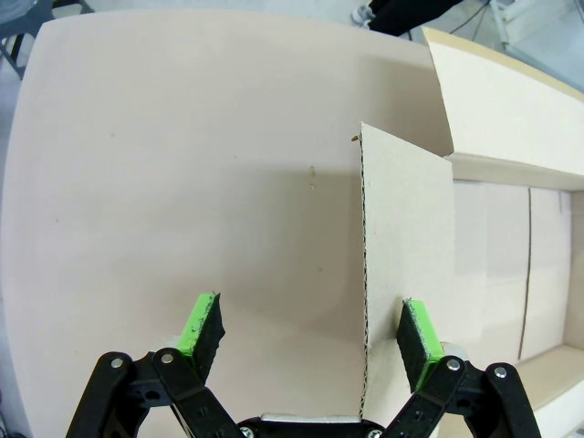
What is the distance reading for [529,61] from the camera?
145.3 centimetres

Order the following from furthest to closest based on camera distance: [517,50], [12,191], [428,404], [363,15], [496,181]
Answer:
[517,50], [363,15], [496,181], [12,191], [428,404]

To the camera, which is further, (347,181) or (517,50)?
(517,50)

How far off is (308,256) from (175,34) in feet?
0.86

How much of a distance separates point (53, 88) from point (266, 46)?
23.0cm

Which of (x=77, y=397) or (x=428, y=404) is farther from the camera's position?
(x=77, y=397)

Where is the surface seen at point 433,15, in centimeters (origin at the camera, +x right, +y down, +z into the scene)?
(48.2, -71.1, 89.9)

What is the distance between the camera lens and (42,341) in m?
0.25

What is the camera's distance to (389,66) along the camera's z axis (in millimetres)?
326

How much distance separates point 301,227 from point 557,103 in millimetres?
314

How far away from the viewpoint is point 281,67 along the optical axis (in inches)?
11.97

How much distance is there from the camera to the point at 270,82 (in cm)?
30.2

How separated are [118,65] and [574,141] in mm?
487

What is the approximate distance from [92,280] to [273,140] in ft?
0.71

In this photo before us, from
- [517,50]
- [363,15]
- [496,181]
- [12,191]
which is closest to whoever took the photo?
[12,191]

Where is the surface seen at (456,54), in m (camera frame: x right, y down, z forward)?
(0.142, -0.146, 0.236)

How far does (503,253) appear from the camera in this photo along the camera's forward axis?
0.35m

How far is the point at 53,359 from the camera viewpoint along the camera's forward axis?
25.5 centimetres

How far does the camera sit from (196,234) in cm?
28.7

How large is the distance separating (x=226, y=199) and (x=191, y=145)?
60mm

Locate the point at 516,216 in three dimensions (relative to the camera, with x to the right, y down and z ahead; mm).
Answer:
(287, -9, 356)

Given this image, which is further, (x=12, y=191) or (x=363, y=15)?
(x=363, y=15)

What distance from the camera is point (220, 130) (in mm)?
292
